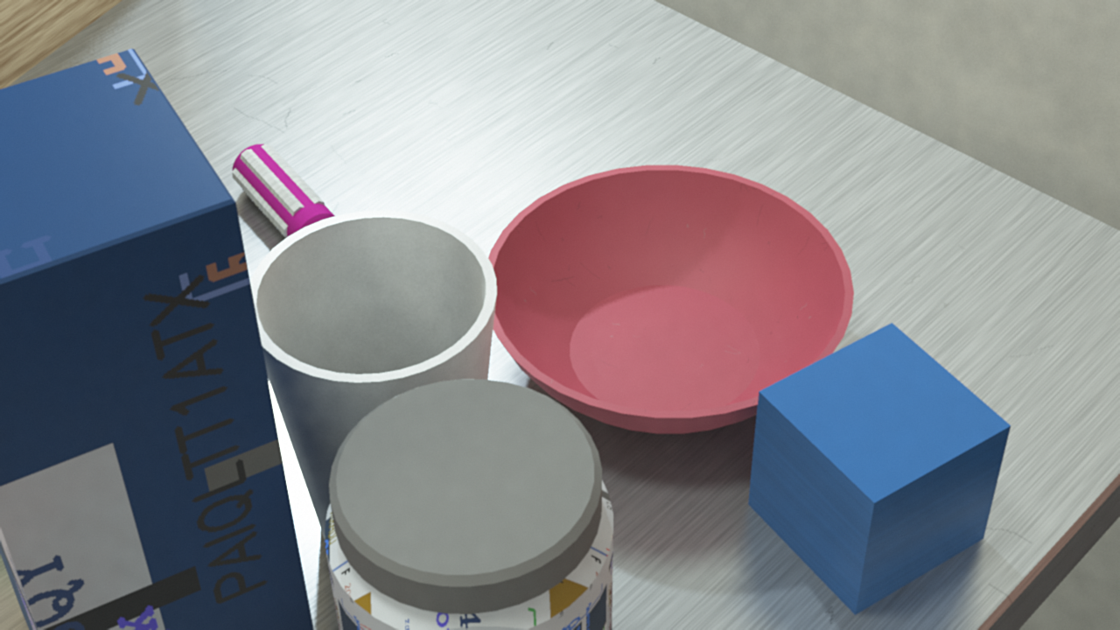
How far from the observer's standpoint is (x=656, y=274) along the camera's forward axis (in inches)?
25.73

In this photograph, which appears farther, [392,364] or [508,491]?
[392,364]

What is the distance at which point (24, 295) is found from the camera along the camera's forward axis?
391mm

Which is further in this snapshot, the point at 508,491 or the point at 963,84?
the point at 963,84

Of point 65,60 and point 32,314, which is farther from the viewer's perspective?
point 65,60

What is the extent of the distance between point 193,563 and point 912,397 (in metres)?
0.22

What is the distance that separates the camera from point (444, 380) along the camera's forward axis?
0.50 metres

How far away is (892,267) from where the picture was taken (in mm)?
664

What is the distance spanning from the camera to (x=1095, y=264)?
2.178ft

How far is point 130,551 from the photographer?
458 millimetres

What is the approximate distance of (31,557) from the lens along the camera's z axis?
0.44m

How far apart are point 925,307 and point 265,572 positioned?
27.6cm

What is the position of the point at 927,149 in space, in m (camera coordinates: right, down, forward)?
(0.148, -0.067, 0.714)

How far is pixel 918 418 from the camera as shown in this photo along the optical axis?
21.11 inches

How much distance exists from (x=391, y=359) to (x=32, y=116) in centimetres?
17.1

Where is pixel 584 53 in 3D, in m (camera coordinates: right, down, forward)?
(0.011, -0.112, 0.764)

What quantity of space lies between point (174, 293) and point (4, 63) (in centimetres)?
37.8

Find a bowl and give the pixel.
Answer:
[667,295]
